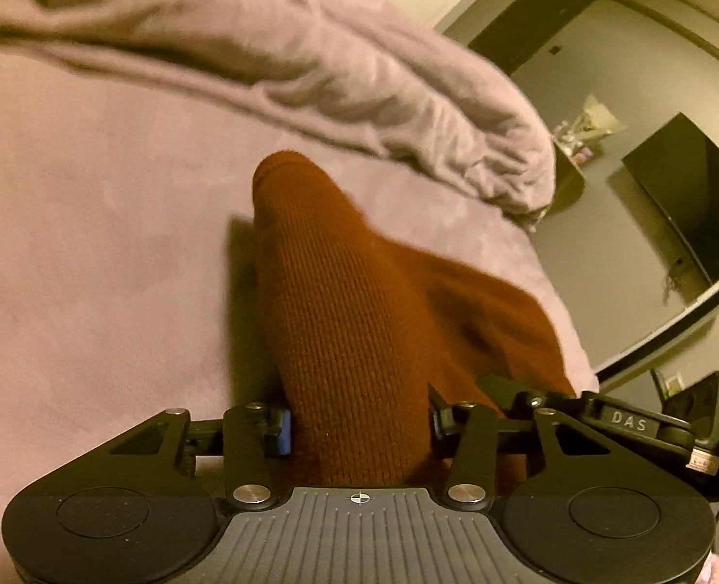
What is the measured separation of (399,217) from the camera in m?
0.386

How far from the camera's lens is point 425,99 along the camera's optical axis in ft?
1.451

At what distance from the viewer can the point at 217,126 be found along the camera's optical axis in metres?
0.286

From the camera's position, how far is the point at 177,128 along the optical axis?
0.255 metres

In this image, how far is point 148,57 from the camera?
10.35 inches

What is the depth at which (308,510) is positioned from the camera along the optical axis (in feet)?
0.185

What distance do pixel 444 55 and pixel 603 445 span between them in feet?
2.027

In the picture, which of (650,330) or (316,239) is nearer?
(316,239)

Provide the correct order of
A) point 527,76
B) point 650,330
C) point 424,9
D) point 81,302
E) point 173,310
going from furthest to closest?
1. point 527,76
2. point 424,9
3. point 650,330
4. point 173,310
5. point 81,302

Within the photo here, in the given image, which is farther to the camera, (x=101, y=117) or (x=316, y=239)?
(x=101, y=117)

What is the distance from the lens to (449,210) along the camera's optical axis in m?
0.477

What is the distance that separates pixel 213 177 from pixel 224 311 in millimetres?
115

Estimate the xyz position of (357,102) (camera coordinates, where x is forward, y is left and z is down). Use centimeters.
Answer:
(39.2, 0.2, -22.5)

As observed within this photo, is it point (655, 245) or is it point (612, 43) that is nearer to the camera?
point (655, 245)

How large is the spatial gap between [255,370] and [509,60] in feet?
11.540

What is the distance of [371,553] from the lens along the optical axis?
47 millimetres

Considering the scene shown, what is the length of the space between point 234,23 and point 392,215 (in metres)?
0.269

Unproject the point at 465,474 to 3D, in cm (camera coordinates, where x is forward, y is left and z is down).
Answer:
(6.7, -2.2, 3.8)

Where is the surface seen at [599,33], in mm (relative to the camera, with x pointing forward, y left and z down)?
(1834, -1885, -2046)

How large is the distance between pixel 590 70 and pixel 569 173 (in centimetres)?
101.0

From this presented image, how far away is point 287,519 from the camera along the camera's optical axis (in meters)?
0.054

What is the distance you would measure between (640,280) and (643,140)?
872 mm

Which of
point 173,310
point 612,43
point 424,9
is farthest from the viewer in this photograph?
point 612,43
